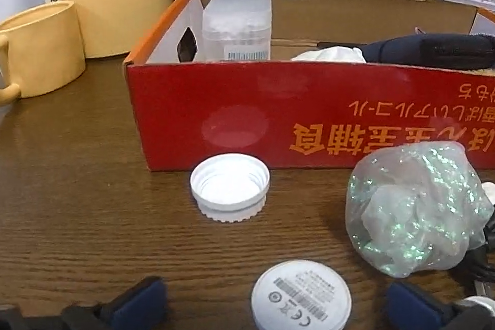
From the camera's point of view, is the round white disc located at (301, 304) or the yellow mug located at (33, 54) farther away? -> the yellow mug
I want to know how far the crumpled iridescent bag located at (414, 211) is from the camera. -> 0.144 m
Is the white screw cap located at (229, 188)'s width bigger than 0.02 m? Reply YES or NO. -> YES
Let me know the depth of the red cardboard box located at (358, 120). -> 0.201 m
what is distance of the desk located at (28, 216) to the camera -> 0.191 m
